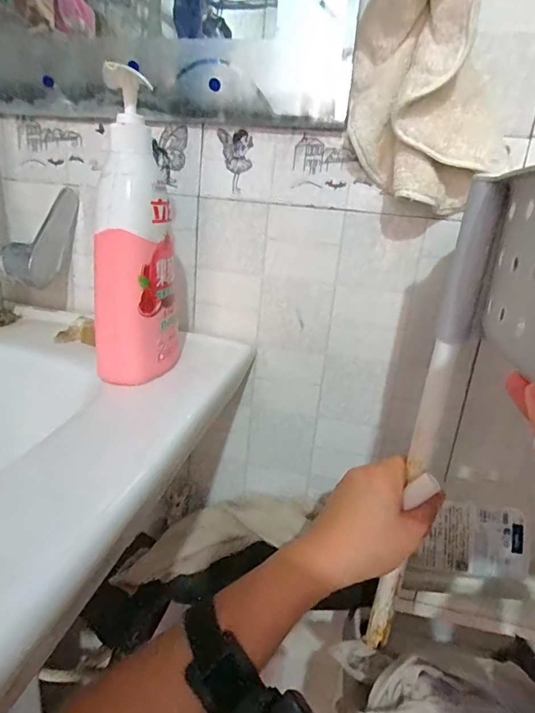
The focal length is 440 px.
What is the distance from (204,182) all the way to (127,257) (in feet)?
0.55

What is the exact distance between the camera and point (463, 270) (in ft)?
0.97

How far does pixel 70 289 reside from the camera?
50.7cm

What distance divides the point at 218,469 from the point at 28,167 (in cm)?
39.7

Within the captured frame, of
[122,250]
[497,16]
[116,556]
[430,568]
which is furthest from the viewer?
[116,556]

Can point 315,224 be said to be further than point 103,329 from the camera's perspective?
Yes

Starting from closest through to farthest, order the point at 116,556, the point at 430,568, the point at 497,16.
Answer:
the point at 497,16
the point at 430,568
the point at 116,556

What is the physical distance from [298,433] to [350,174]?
0.925 feet

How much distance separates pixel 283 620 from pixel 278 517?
8.32 inches

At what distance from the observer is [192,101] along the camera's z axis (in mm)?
415

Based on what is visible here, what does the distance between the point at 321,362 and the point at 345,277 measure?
0.309ft

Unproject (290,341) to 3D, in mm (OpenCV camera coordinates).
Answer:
(25, -16, 472)

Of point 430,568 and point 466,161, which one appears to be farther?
point 430,568

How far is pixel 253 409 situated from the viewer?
0.51 metres

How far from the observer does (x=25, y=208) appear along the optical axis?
0.47 metres

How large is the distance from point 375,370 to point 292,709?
0.30 m

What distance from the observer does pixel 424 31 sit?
34.9 cm

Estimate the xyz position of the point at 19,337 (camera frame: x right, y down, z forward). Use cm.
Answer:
(-24.7, -1.9, 43.6)

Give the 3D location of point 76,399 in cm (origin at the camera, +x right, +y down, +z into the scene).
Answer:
(-19.3, 4.3, 44.5)

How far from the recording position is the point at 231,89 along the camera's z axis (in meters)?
0.41

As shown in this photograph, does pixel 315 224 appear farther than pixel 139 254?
Yes

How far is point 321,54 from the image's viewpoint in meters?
0.39

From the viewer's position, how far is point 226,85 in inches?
15.89
